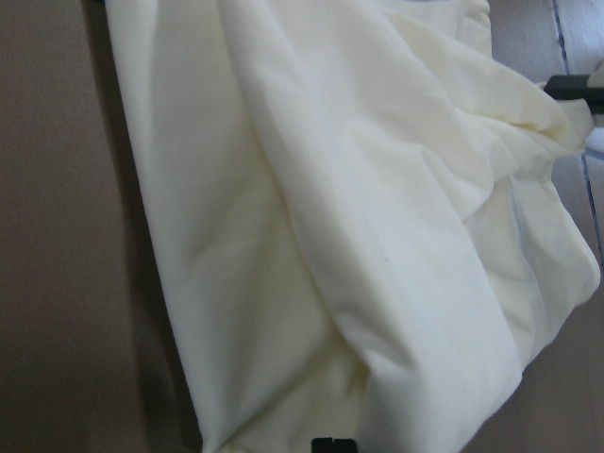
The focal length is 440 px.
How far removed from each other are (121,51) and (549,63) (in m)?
0.43

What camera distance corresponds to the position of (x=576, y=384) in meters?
0.37

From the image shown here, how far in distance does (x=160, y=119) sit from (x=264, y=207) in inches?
1.95

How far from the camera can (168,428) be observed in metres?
0.15

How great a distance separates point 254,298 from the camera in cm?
16.8

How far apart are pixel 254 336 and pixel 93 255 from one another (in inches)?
2.50

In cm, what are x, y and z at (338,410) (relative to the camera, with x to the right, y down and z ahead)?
(1.3, 6.5, 15.8)

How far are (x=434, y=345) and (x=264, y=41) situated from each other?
133 mm

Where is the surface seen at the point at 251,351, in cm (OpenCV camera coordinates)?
(-1.9, 4.6, 16.4)

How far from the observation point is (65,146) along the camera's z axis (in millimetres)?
137

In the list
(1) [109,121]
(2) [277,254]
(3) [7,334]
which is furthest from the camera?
(2) [277,254]

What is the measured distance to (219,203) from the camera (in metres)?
0.17

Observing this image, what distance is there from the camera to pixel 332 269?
15.9 centimetres

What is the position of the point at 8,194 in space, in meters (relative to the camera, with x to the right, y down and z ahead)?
(-0.085, -0.010, 0.126)

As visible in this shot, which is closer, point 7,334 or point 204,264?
point 7,334

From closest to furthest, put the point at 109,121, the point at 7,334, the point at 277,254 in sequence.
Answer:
the point at 7,334, the point at 109,121, the point at 277,254

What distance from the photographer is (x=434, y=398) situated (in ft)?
0.51

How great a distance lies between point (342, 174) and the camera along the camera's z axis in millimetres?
171

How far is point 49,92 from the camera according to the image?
0.14 meters

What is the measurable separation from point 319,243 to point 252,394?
2.40 inches

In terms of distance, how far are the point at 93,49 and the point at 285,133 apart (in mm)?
70

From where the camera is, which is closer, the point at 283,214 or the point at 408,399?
the point at 408,399
